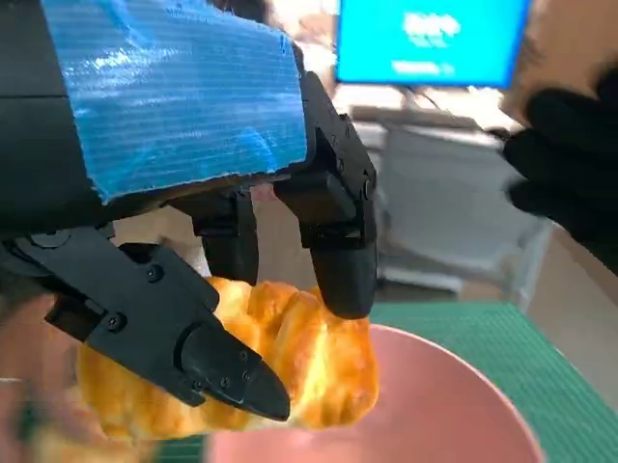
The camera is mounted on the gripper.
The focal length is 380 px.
(1) Relative to the spot at pixel (529, 340), how far back does the spot at pixel (457, 36) sit?
A: 65.8cm
B: 95.6cm
C: 31.2cm
D: 45.3cm
Solution: A: 65.8cm
(2) Could you check which is nearer to the camera, the bread at (281, 362) or the spot at pixel (497, 356)?
A: the spot at pixel (497, 356)
B: the bread at (281, 362)
Solution: B: the bread at (281, 362)
(3) i need the depth for the spot at pixel (346, 273)
A: 13.8cm
B: 28.1cm
Solution: A: 13.8cm
(4) Order the spot at pixel (380, 363) and the spot at pixel (498, 406) by distance to the camera: which is closest?
A: the spot at pixel (498, 406)
B: the spot at pixel (380, 363)
Solution: A: the spot at pixel (498, 406)
(5) For this image, determine the depth of the spot at pixel (406, 238).
A: 110.4cm
B: 203.6cm
Solution: A: 110.4cm
